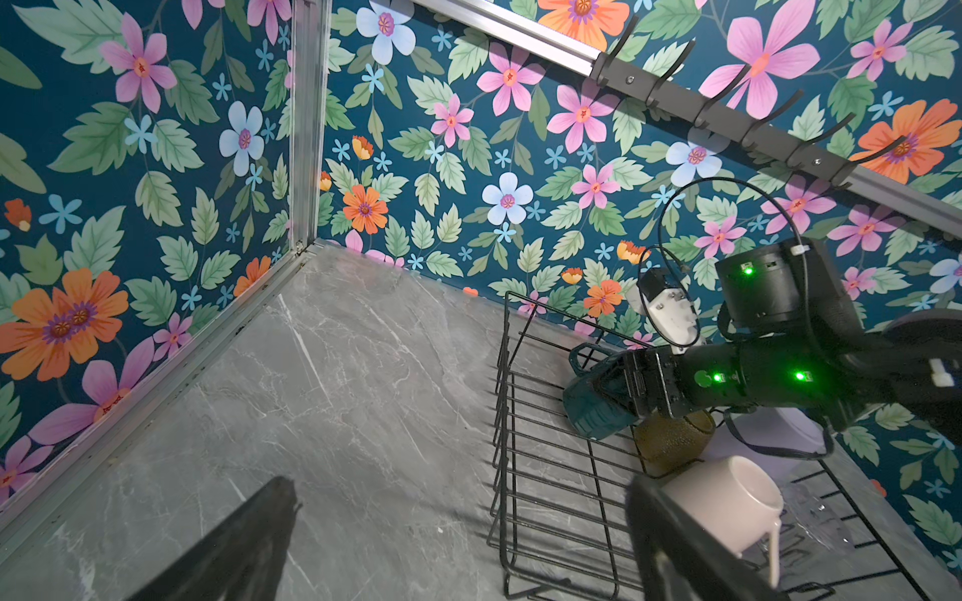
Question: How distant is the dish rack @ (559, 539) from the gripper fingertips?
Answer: Approximately 35.4 centimetres.

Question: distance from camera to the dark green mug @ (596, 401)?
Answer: Depth: 41.3 centimetres.

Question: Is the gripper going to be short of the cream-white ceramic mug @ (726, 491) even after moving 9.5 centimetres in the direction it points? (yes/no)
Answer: yes

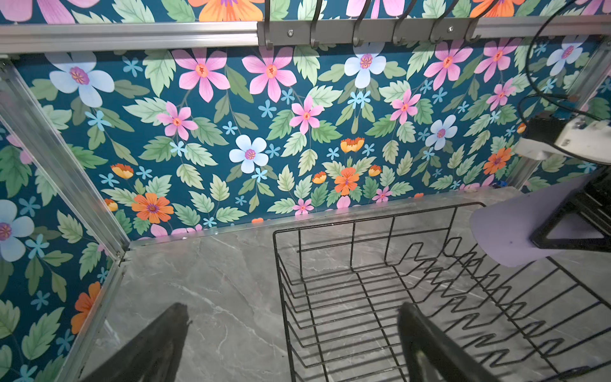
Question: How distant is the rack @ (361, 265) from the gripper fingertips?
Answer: Approximately 41.8 centimetres.

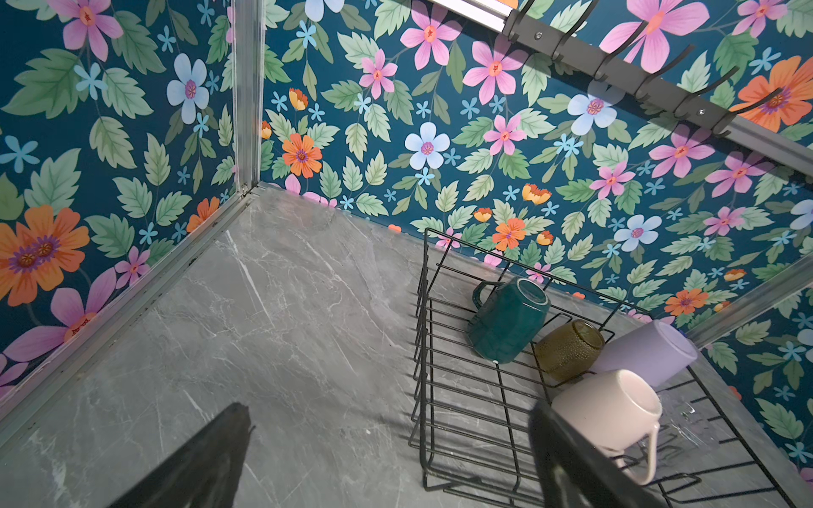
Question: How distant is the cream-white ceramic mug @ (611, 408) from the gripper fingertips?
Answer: Approximately 37.7 centimetres.

